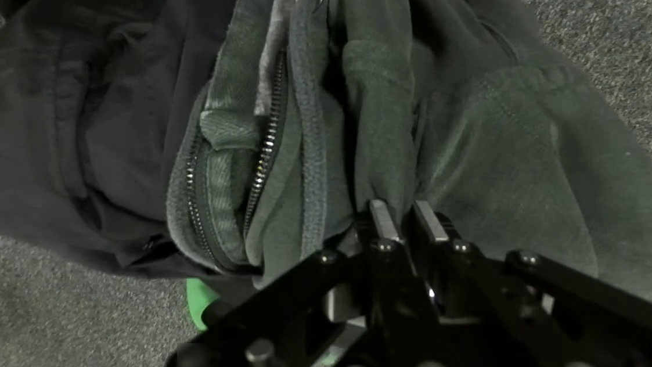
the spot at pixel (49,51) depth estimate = 20 cm
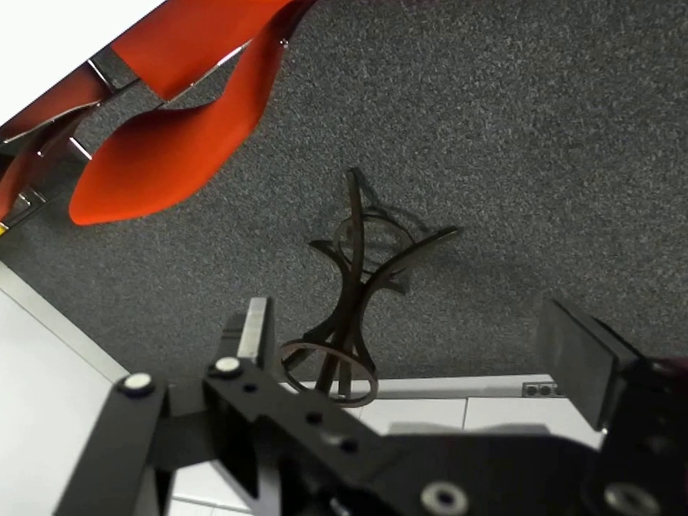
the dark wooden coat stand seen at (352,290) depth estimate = 144 cm
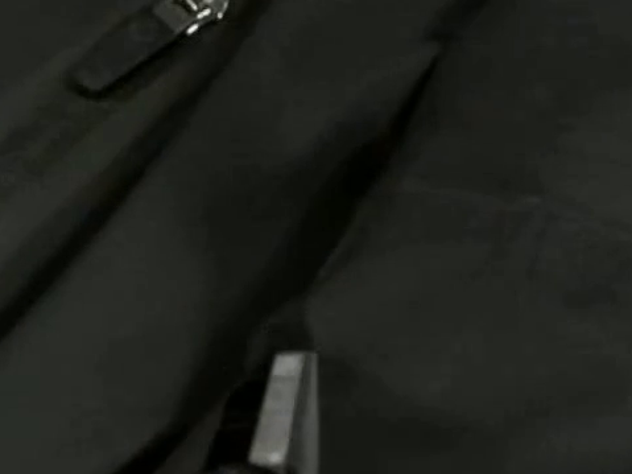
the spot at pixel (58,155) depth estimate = 18 cm
